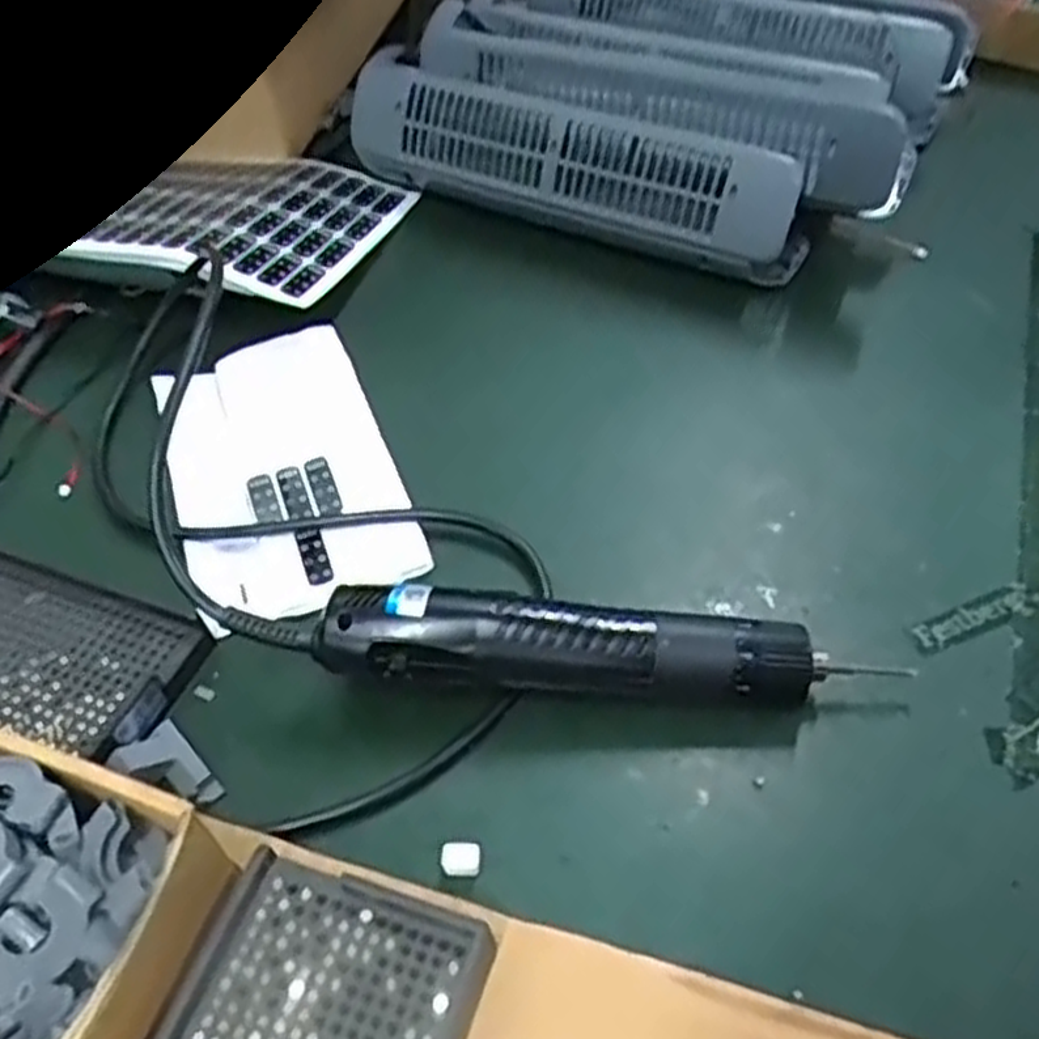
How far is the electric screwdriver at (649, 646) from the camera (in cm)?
40.8
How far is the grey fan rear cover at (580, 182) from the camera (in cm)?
62.3
